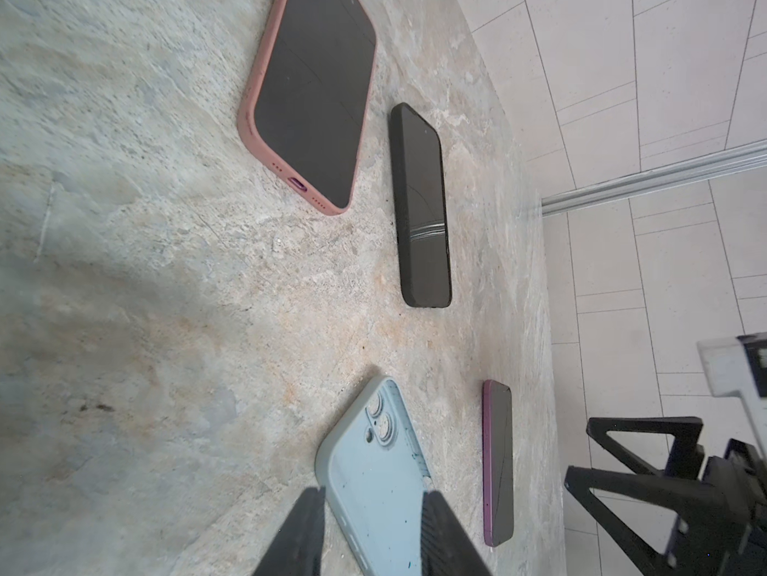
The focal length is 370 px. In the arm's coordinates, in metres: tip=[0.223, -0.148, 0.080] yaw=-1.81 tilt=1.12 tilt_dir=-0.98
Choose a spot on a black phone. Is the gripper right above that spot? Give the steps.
Black phone: pixel (412, 134)
Going straight down, the gripper lands at: (199, 476)
Gap right in the image ≈ 0.140 m
Gap up in the image ≈ 0.216 m
Image right, in the arm's axes = (cos(yaw), sin(yaw)) = (cos(-1.81), sin(-1.81)) = (-0.237, -0.972)
Image up, in the arm's axes = (-sin(yaw), cos(yaw)) = (0.972, -0.237)
Move = gap right × image right + gap up × image up = 0.140 × (-0.237, -0.972) + 0.216 × (0.972, -0.237) = (0.177, -0.187) m
Goal = tip + move = (0.223, -0.148) + (0.177, -0.187) = (0.400, -0.335) m
Distance to move = √(0.177² + (-0.187)²) = 0.257 m
Lined up (within 0.02 m)? 0.257 ≥ 0.02, so no
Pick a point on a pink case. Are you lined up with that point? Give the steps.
Pink case: pixel (255, 143)
Going straight down, the gripper lands at: (199, 476)
Gap right in the image ≈ 0.004 m
Gap up in the image ≈ 0.131 m
Image right, in the arm's axes = (cos(yaw), sin(yaw)) = (cos(-1.81), sin(-1.81)) = (-0.237, -0.972)
Image up, in the arm's axes = (-sin(yaw), cos(yaw)) = (0.972, -0.237)
Move = gap right × image right + gap up × image up = 0.004 × (-0.237, -0.972) + 0.131 × (0.972, -0.237) = (0.126, -0.035) m
Goal = tip + move = (0.223, -0.148) + (0.126, -0.035) = (0.349, -0.183) m
Distance to move = √(0.126² + (-0.035)²) = 0.131 m
Lined up (within 0.02 m)? 0.131 ≥ 0.02, so no
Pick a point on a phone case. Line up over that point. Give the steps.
Phone case: pixel (372, 470)
Going straight down, the gripper lands at: (199, 476)
Gap right in the image ≈ 0.108 m
Gap up in the image ≈ -0.013 m
Image right, in the arm's axes = (cos(yaw), sin(yaw)) = (cos(-1.81), sin(-1.81)) = (-0.237, -0.972)
Image up, in the arm's axes = (-sin(yaw), cos(yaw)) = (0.972, -0.237)
Move = gap right × image right + gap up × image up = 0.108 × (-0.237, -0.972) + (-0.013) × (0.972, -0.237) = (-0.038, -0.102) m
Goal = tip + move = (0.223, -0.148) + (-0.038, -0.102) = (0.185, -0.250) m
Distance to move = √((-0.038)² + (-0.102)²) = 0.109 m
Already lined up (within 0.02 m)? 0.109 ≥ 0.02, so no
